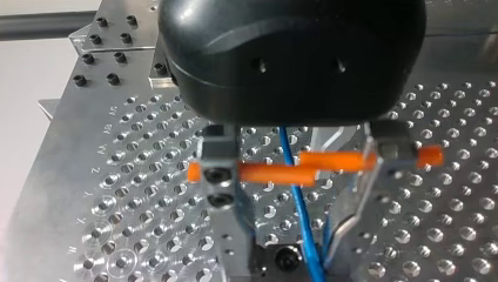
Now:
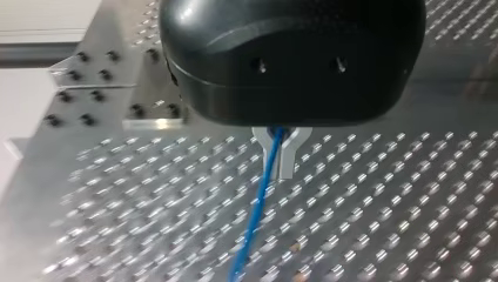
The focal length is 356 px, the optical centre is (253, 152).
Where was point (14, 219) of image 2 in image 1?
[53, 169]
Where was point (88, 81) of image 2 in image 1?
[110, 45]
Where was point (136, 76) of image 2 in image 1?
[156, 39]
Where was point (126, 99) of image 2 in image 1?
[149, 59]
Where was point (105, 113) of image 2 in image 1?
[129, 73]
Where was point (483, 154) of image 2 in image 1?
out of view
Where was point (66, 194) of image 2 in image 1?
[100, 146]
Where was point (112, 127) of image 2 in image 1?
[137, 85]
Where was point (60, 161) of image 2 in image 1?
[91, 117]
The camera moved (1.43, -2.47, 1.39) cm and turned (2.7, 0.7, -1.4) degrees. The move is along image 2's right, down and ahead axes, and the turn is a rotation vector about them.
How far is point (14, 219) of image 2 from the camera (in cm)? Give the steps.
Match in image 1: (53, 169)
Lens distortion: small
Without the rotation = (53, 169) rotated by (-2.7, -0.7, 1.4) degrees = (46, 181)
Disparity in y = 181 - 219 = -38 px
Pixels from centre = 181 - 152 = 29 px
Depth = (focal length × move down - pixels from centre × move ahead) / disparity = (356 × (-2.47) - 29 × 1.39) / (-38) = (-879.32 - 40.31) / (-38) = -919.63 / (-38) = 24.2 cm
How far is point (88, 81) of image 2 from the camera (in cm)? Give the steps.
Match in image 1: (110, 45)
Lens distortion: small
Without the rotation = (110, 45) rotated by (-2.7, -0.7, 1.4) degrees = (109, 59)
Disparity in y = 59 - 81 = -22 px
Pixels from centre = 59 - 152 = -93 px
Depth = (focal length × move down - pixels from centre × move ahead) / disparity = (356 × (-2.47) - (-93) × 1.39) / (-22) = (-879.32 - (-129.27)) / (-22) = -750.05 / (-22) = 34.1 cm
